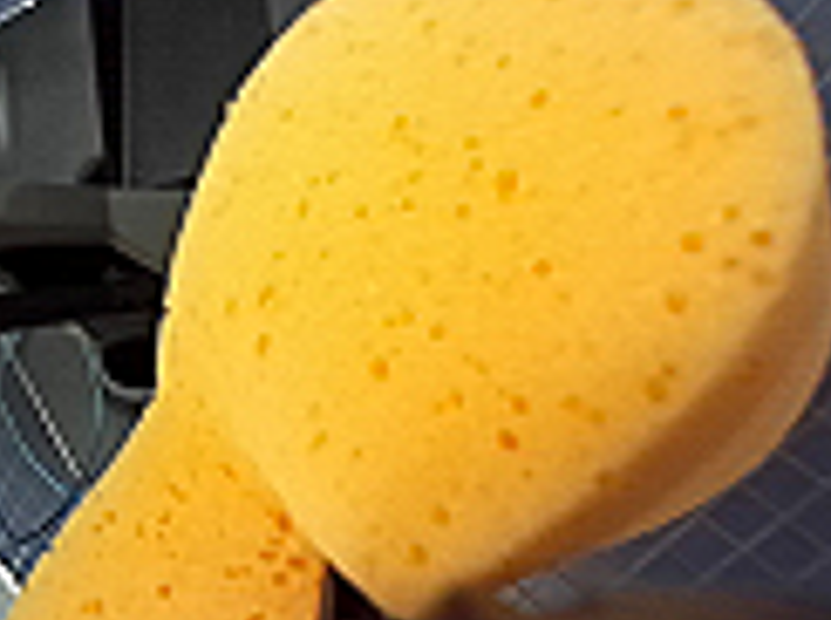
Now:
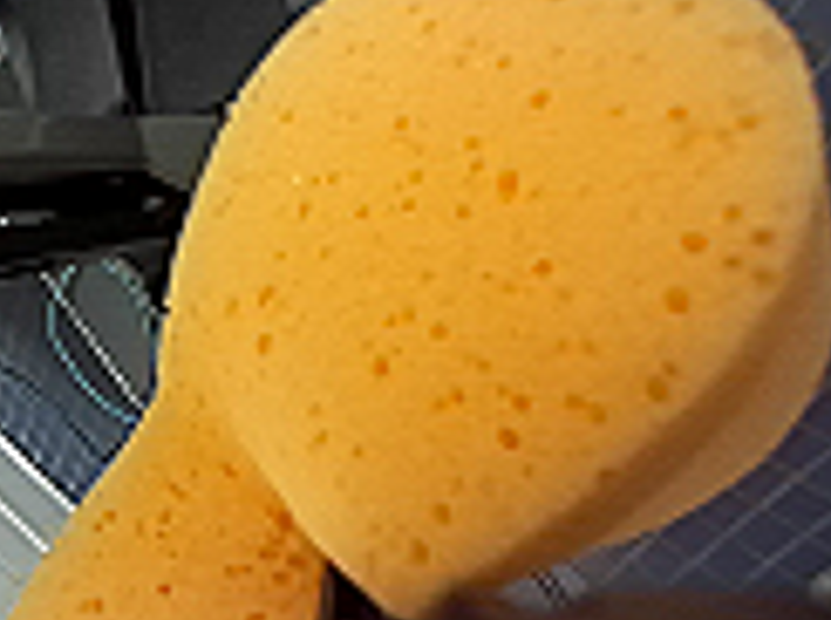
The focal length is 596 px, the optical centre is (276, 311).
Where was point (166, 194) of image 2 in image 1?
[130, 268]
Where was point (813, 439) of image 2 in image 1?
[773, 570]
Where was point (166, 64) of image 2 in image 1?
[150, 127]
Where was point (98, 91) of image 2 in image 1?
[76, 146]
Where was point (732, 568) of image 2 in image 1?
out of view
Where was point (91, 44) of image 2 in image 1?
[75, 98]
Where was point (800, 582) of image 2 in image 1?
out of view
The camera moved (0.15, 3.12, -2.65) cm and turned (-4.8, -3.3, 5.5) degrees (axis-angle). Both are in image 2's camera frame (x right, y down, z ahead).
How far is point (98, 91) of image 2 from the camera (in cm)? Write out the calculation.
Match in image 1: (76, 146)
Lens distortion: small
Corrected for the turn = (76, 146) rotated by (4.8, 3.3, -5.5) degrees = (92, 113)
Parallax in y = 113 - 91 = 22 px
Pixels from centre = 113 - 311 = -198 px
Depth = (focal length * move down - pixels from centre * move ahead) / parallax = (596 * 3.12 - (-198) * (-2.65)) / 22 = (1859.52 - 524.7) / 22 = 1334.82 / 22 = 60.7 cm
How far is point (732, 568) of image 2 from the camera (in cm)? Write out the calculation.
Match in image 1: out of view, so can't triangulate
Estimated depth ~ 69.4 cm
